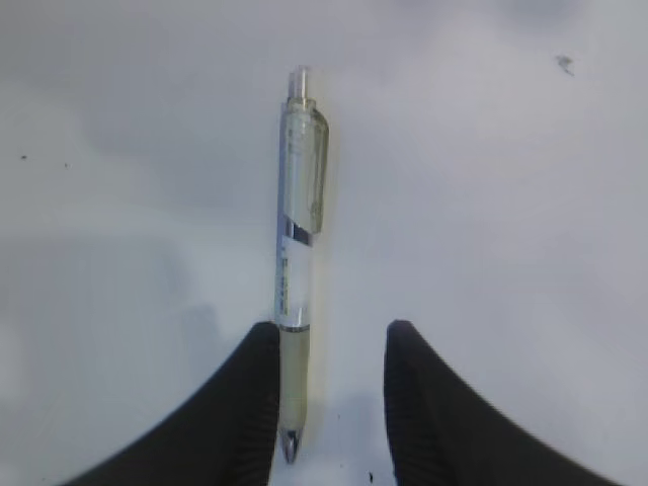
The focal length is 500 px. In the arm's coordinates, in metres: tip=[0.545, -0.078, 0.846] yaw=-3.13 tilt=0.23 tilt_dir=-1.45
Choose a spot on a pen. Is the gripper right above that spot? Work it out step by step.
Pen: at (296, 264)
Going straight down, the gripper lands at: (335, 284)
Gap right in the image: about -0.014 m
Gap up in the image: about 0.009 m
Image right, in the arm's axes = (cos(yaw), sin(yaw)) = (cos(-3.13), sin(-3.13)) = (-1.000, -0.012)
Image up, in the arm's axes = (-sin(yaw), cos(yaw)) = (0.012, -1.000)
Move = gap right * image right + gap up * image up = -0.014 * (-1.000, -0.012) + 0.009 * (0.012, -1.000) = (0.014, -0.009) m
New position = tip + move = (0.545, -0.078) + (0.014, -0.009) = (0.559, -0.087) m
Distance to move = sqrt(0.014^2 + (-0.009)^2) = 0.017 m
Lined up (within 0.02 m)? 0.017 < 0.02, so yes
